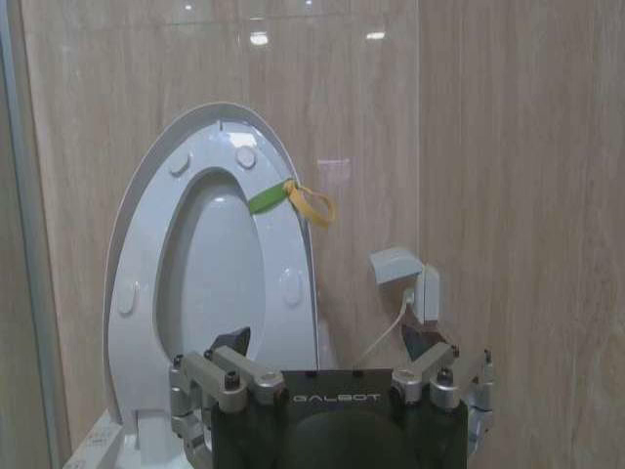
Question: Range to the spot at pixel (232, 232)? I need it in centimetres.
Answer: Roughly 60.3 cm.

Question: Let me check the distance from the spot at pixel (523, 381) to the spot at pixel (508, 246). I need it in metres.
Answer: It's about 0.151 m.

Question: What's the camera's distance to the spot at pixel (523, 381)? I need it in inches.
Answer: 17.9 in, roughly.

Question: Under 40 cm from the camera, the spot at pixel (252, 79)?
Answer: No

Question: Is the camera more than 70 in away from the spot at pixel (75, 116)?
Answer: No

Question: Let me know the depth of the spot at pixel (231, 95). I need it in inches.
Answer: About 33.8 in.

